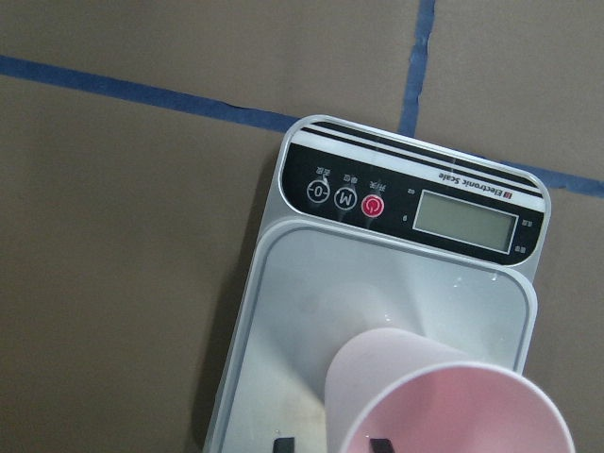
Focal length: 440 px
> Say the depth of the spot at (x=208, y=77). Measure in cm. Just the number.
23.6
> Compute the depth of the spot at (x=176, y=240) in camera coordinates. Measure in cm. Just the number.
23.8
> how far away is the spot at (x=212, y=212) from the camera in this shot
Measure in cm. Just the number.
23.9
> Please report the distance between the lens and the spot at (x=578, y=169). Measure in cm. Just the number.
25.5
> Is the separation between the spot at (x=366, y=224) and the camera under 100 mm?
No.
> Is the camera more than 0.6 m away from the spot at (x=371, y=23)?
No.
